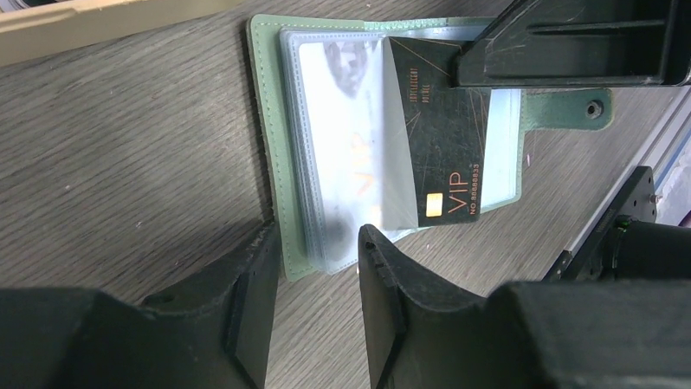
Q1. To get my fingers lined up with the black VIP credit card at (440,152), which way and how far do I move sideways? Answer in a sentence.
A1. The arm's lateral step to align the jaws with the black VIP credit card at (440,152) is 2.2 inches to the right.

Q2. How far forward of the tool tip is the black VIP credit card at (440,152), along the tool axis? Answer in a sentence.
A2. The forward offset of the black VIP credit card at (440,152) from the gripper's fingertips along the gripper's axis is 1.5 inches.

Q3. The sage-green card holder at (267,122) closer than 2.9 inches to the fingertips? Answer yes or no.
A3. yes

